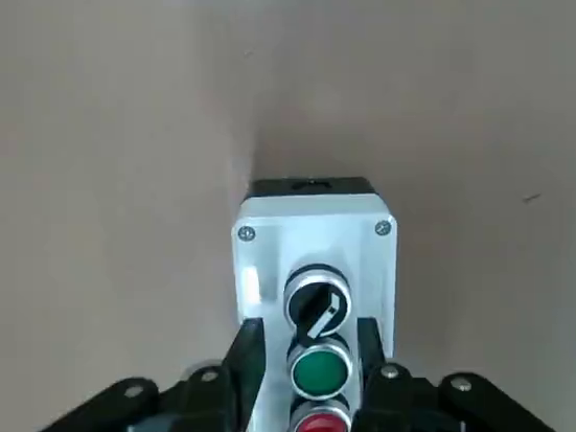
In the gripper's forward direction, the gap from the tips to the black knob located at [316, 305] measures 0.7 cm.
The fingertips would draw even with the green button located at [318, 371] after a forward move of 1.6 cm.
To be in line with the green button located at [318, 371], the fingertips should slide 0.1 cm right.
